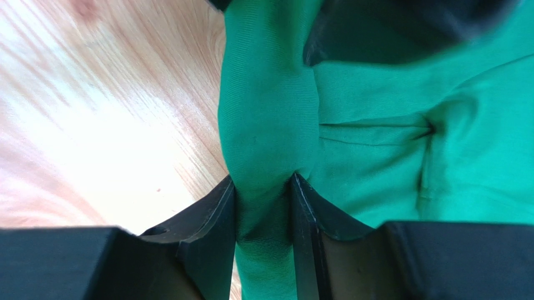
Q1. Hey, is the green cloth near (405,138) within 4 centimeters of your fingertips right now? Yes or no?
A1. no

